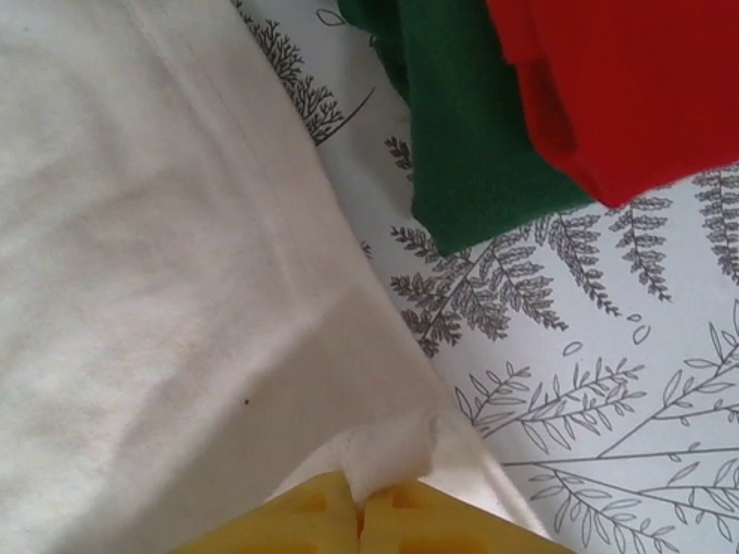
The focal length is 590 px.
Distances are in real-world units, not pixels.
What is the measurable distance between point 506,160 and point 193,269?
3.16 inches

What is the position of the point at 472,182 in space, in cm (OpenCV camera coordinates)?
(1.9, -1.7, 10.7)

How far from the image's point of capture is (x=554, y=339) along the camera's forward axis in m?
0.14

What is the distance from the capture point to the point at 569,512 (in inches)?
5.77

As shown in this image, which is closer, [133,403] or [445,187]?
[445,187]

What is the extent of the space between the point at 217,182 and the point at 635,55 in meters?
0.10

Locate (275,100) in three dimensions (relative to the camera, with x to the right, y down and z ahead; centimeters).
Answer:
(-2.2, -4.1, 13.7)

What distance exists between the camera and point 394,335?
139 millimetres

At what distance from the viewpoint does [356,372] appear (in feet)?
0.47

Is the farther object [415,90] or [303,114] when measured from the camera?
[303,114]

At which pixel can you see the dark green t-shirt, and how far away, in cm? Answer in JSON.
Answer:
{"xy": [459, 102], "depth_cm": 9.8}

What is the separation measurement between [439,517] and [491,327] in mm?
73

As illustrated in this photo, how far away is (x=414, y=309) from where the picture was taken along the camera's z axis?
0.14 metres

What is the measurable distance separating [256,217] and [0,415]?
0.08 meters

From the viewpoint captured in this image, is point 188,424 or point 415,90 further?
point 188,424

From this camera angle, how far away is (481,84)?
0.09 meters

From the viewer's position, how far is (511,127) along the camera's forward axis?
9.6 centimetres

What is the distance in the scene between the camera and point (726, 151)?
0.233 feet
